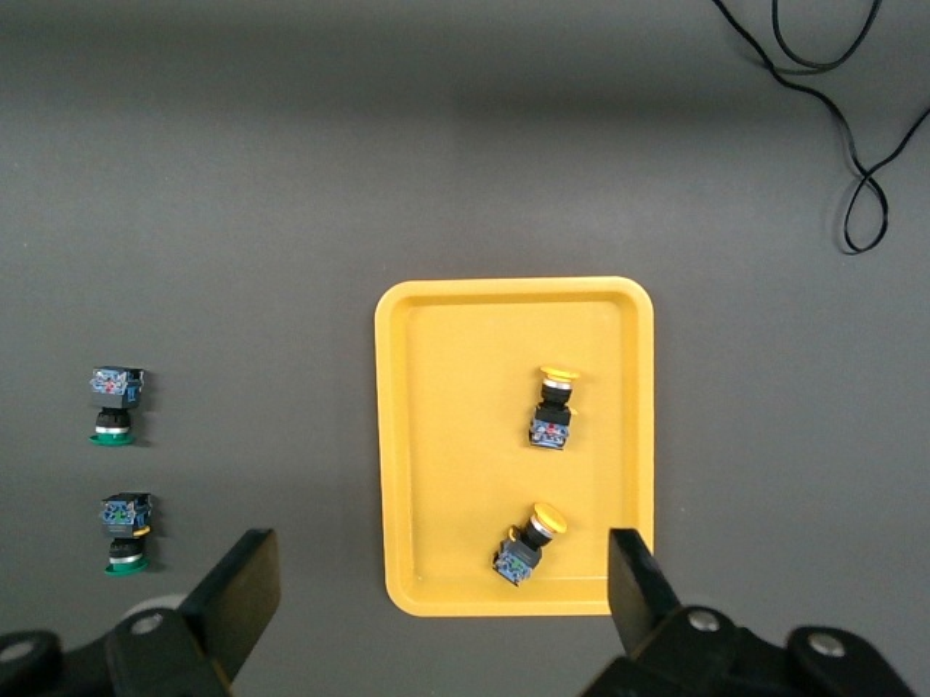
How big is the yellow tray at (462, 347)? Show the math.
Actual size ≈ 33.3 cm
Opposite edges: (514, 279), (514, 614)
Size in the image = 614 - 279 = 335 px
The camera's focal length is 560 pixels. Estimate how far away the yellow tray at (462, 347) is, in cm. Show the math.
Distance = focal length · actual size / size in the image = 560 · 33.3 / 335 = 55.7 cm
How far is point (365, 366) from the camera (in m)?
0.572
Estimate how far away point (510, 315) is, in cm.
56.2
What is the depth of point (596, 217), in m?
0.553
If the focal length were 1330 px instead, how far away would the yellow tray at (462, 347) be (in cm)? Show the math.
Distance = focal length · actual size / size in the image = 1330 · 33.3 / 335 = 132.2 cm
